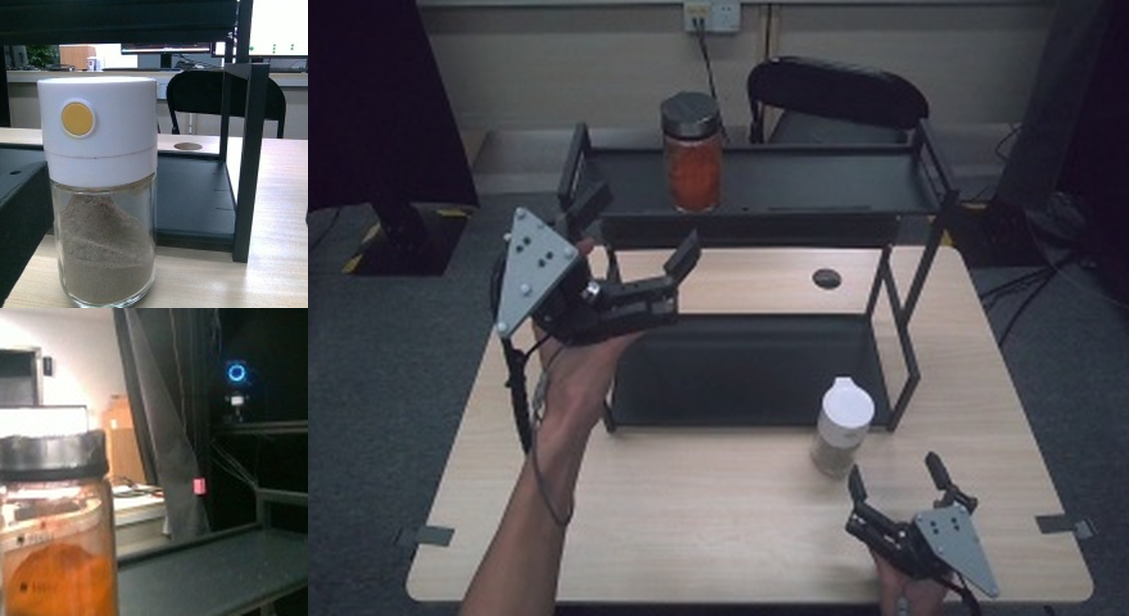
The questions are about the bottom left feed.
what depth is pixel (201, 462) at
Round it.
Around 162 centimetres
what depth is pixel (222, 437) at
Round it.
Around 161 centimetres
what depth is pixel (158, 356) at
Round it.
Around 155 centimetres
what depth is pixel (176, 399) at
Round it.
Around 158 centimetres
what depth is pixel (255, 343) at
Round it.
Around 148 centimetres
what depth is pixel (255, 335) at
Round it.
Around 148 centimetres
